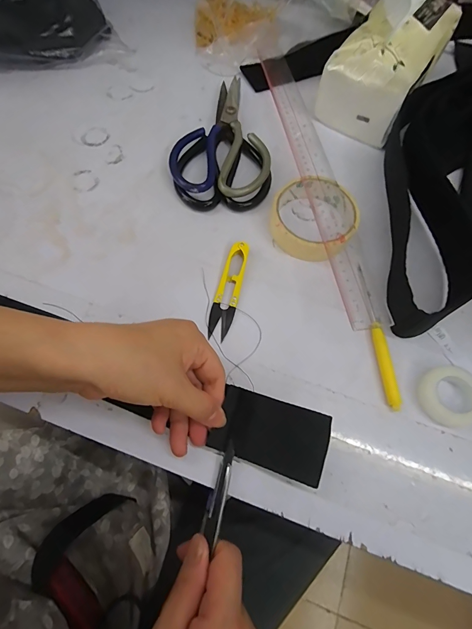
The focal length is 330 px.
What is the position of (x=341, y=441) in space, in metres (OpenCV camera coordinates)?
(0.087, 0.106, 0.277)

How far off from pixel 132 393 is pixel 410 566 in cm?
23.7

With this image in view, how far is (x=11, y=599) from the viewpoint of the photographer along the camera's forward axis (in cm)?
26.4

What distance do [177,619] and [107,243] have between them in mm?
308

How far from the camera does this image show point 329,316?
12.27 inches

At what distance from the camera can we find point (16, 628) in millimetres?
243

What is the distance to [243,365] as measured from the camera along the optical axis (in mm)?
295

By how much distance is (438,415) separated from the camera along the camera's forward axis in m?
0.284

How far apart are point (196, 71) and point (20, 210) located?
305 mm

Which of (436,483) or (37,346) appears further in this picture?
(436,483)

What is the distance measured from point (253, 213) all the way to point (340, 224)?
0.313ft

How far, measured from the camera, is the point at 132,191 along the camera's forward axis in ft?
1.209

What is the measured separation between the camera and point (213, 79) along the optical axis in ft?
1.473

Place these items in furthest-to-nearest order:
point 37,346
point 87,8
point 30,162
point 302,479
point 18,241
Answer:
point 87,8
point 30,162
point 18,241
point 302,479
point 37,346

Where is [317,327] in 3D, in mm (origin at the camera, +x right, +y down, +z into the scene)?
(76, 12, 309)

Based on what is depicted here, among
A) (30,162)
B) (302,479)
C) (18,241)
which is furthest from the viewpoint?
(30,162)

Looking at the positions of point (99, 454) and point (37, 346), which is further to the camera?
point (99, 454)

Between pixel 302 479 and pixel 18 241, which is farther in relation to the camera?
pixel 18 241

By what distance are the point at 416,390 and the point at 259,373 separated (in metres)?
0.137

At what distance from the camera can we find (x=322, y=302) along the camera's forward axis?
31.7 cm

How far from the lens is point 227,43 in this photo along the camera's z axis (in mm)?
440

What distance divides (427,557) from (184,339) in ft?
0.784

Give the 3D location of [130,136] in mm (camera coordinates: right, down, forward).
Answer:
(-131, -219, 400)
